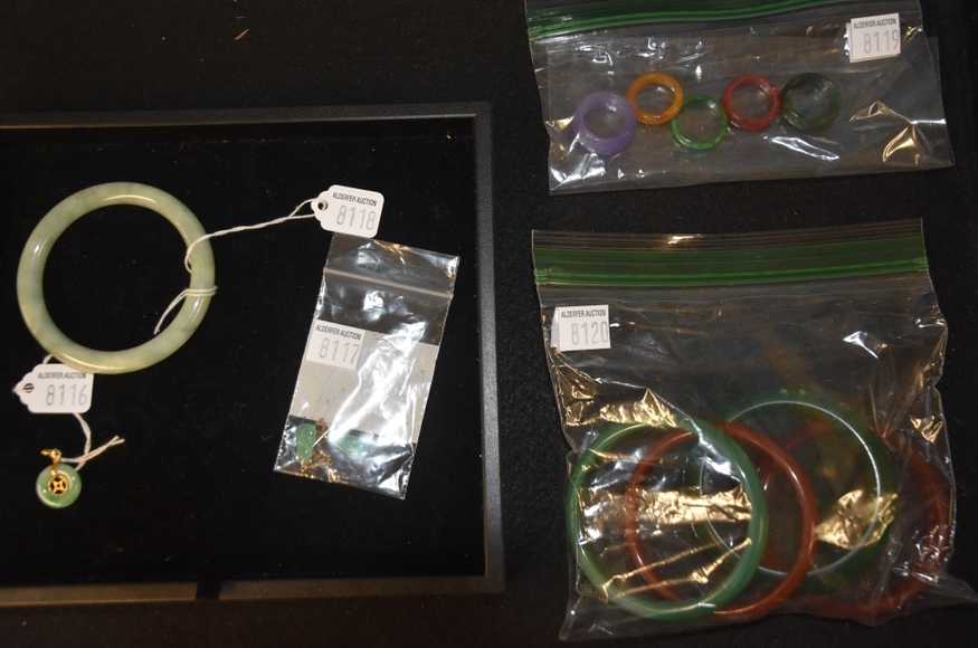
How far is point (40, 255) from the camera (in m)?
0.281
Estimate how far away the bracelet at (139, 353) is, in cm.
28.6
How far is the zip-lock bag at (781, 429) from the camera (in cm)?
27.3
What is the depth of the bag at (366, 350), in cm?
28.3
